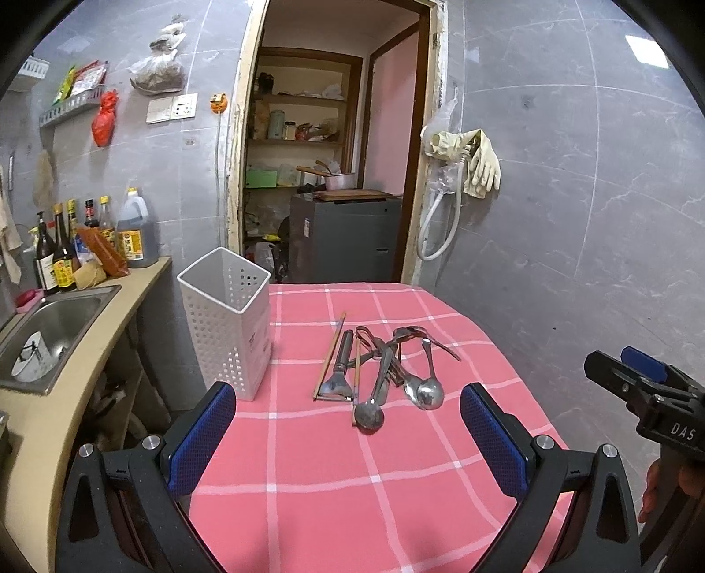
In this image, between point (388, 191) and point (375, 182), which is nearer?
point (388, 191)

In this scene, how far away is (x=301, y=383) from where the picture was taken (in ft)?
1.200

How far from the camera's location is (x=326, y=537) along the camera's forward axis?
0.170 meters

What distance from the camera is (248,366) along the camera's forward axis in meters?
0.300

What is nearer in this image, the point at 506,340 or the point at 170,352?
the point at 506,340

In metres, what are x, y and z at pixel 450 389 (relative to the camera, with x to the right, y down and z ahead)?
(0.149, 0.120, 0.366)

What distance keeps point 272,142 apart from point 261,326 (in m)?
1.989

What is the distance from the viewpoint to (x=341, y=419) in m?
0.309

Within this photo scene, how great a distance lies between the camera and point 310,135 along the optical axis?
1.830m

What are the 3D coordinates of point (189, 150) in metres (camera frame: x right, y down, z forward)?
(-0.495, -0.485, 0.631)

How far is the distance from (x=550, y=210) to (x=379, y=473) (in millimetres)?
789

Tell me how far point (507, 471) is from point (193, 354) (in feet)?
3.669

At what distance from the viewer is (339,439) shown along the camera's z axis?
281 mm

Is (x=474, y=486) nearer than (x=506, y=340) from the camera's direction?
Yes

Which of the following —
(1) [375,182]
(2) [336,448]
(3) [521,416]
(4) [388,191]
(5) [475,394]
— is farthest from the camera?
(1) [375,182]

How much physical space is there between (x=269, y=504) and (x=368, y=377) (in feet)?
0.767

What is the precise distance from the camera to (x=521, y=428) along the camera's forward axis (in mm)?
69

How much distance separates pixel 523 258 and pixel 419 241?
0.368 meters

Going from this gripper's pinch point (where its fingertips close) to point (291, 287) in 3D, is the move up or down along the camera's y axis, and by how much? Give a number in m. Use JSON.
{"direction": "up", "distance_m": 0.079}

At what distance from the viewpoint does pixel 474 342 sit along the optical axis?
46.7 cm

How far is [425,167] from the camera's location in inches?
36.62

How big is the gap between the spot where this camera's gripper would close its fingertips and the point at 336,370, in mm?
265

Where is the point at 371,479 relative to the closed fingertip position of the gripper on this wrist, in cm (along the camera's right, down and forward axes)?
(2.3, 13.8, 10.2)

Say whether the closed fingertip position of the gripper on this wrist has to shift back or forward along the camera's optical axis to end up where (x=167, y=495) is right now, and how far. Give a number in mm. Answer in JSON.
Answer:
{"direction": "back", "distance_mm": 88}

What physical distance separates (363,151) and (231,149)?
1406mm

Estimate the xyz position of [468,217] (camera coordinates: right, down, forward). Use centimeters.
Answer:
(45.5, -34.4, 92.7)

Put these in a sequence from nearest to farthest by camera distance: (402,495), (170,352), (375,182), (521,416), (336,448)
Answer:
(402,495), (336,448), (521,416), (170,352), (375,182)
